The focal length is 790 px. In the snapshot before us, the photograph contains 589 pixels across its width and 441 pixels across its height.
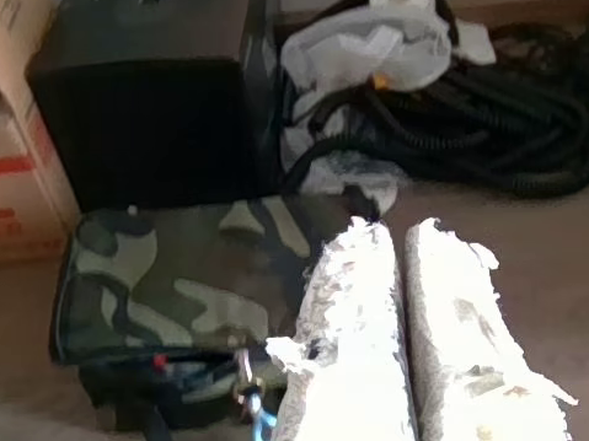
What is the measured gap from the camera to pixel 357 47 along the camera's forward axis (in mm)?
1101

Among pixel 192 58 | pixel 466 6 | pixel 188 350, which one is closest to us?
pixel 188 350

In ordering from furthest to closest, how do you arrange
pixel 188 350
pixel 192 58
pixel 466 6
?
1. pixel 466 6
2. pixel 192 58
3. pixel 188 350

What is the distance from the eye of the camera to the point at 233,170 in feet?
3.391

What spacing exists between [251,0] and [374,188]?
0.941ft

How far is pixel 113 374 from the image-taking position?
757mm

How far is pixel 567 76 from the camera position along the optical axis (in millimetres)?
1196

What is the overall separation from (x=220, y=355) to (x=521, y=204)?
1.638 ft

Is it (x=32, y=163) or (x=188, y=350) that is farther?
(x=32, y=163)

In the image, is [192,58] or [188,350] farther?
[192,58]

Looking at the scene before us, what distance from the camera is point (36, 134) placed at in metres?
0.985

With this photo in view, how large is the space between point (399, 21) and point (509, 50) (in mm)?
213

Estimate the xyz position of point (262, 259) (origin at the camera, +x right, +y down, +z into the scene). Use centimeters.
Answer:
(-3.1, 4.1, 80.1)

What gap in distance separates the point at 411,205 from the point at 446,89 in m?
0.189

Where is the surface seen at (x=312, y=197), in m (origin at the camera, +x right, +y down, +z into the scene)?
(0.020, -0.023, 0.850)

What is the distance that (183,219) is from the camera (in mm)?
846

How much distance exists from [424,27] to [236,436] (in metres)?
0.673

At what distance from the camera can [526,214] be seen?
1.031 m

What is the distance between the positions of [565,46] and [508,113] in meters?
0.251

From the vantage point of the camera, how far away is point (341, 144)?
3.616 feet

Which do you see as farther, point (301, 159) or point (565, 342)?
point (301, 159)

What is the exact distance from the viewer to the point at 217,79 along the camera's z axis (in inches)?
36.86

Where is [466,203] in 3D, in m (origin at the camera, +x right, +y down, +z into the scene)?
(0.231, -0.021, 1.061)
